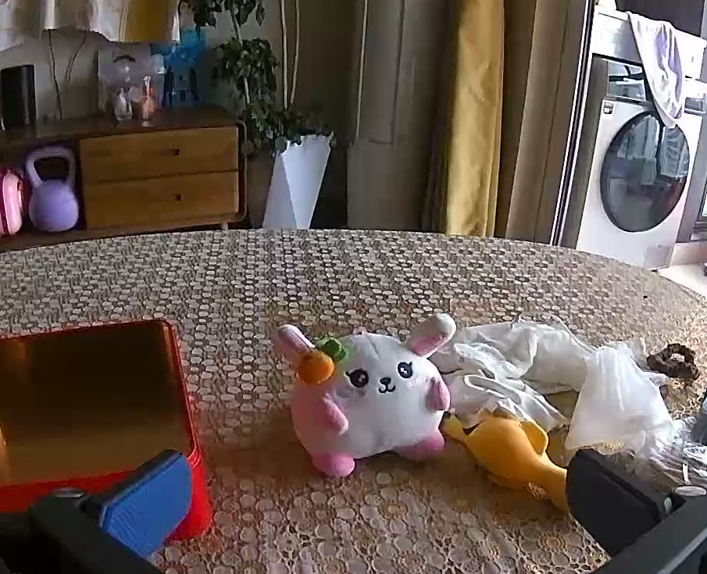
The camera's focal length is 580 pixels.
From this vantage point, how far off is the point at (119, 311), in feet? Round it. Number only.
2

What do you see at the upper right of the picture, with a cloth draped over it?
It is a white front-loading laundry machine with a round dark door.

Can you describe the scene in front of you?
I see a table with a patterned lace-like cover, holding several items including a plush toy, a yellow toy, an open container and some crumpled white plastic. Behind it are a wooden cabinet, a tall potted plant, curtains and a laundry appliance. The two jaws of a gripper show at the bottom corners of the view.

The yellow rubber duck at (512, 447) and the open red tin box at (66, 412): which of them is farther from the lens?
open red tin box

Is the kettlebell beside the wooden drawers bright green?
No, the kettlebell beside the drawers is purple.

